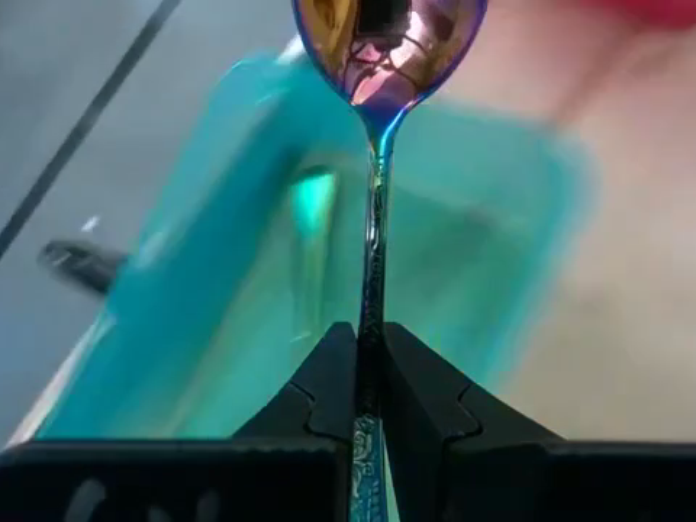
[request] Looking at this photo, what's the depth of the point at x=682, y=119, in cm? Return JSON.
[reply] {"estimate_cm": 18.0}
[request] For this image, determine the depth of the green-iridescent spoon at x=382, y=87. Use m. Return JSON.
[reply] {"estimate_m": 0.088}
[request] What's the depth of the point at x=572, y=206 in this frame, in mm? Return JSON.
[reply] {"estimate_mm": 184}
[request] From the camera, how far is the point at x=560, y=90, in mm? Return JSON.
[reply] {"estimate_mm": 196}
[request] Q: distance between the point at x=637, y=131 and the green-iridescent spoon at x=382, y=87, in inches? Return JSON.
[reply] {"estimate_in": 5.6}
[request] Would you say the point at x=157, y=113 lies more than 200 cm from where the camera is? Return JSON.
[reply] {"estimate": false}
